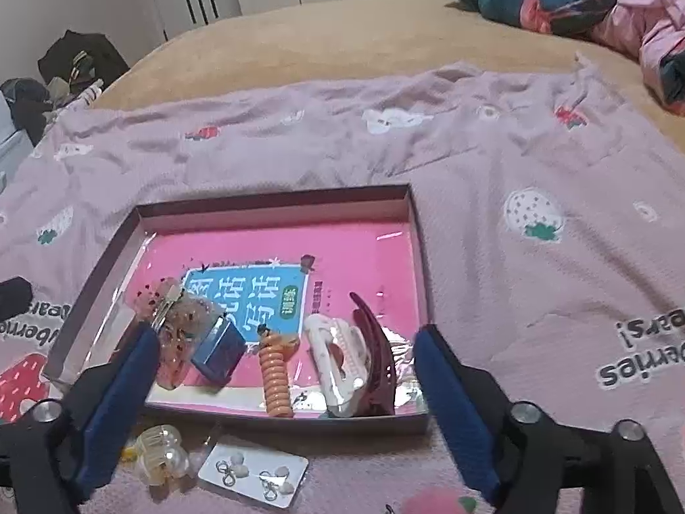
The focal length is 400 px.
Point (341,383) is 0.7 inches above the bed.
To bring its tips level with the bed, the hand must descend 5.8 inches.
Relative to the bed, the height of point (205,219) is 0.0 inches.
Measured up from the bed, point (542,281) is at 0.0 inches.
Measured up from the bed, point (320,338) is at 0.7 inches.
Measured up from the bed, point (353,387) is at 0.7 inches.
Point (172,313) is 0.7 inches above the bed.
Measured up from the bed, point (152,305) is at 0.9 inches.
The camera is 10.2 inches above the bed.
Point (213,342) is 0.9 inches above the bed.
